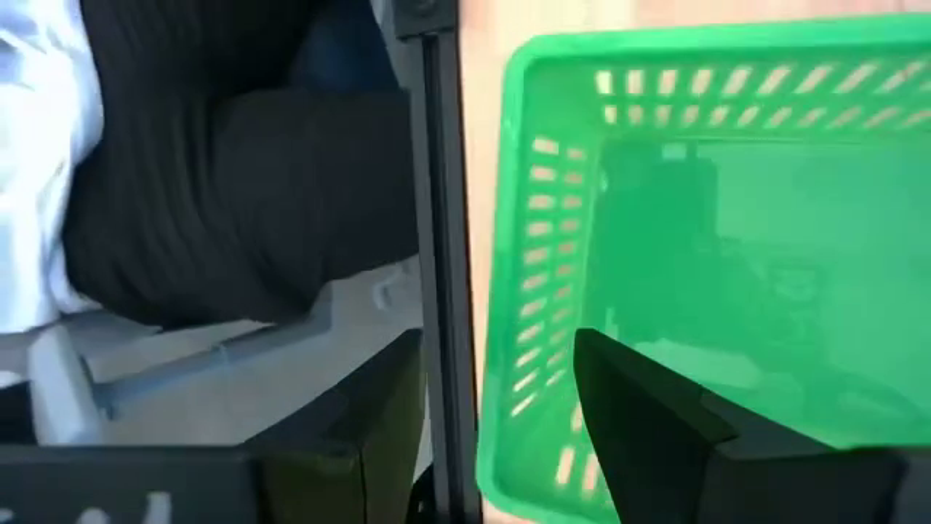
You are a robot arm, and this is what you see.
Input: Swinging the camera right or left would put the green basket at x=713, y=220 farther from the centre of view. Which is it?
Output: left
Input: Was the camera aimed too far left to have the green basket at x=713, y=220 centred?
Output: yes
